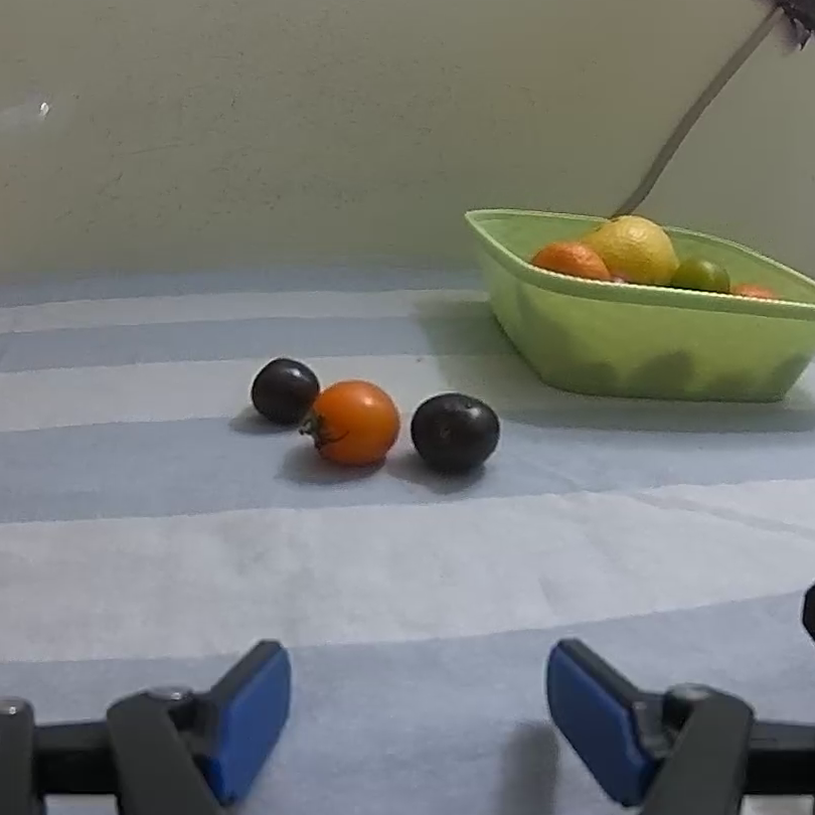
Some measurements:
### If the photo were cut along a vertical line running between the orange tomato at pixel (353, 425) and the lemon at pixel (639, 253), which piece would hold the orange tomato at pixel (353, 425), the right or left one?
left

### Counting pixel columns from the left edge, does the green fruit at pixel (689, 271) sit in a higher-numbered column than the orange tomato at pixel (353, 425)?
yes

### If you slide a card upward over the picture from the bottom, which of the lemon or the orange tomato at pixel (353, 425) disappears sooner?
the orange tomato

